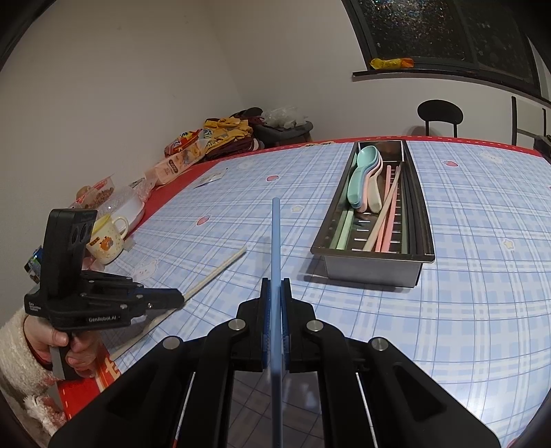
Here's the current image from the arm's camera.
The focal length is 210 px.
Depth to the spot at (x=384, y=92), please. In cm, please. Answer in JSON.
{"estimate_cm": 86.9}
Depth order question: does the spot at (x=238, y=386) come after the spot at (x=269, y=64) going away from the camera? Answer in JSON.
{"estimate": false}
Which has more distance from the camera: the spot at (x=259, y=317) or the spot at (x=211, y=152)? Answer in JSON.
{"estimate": "spot at (x=211, y=152)"}
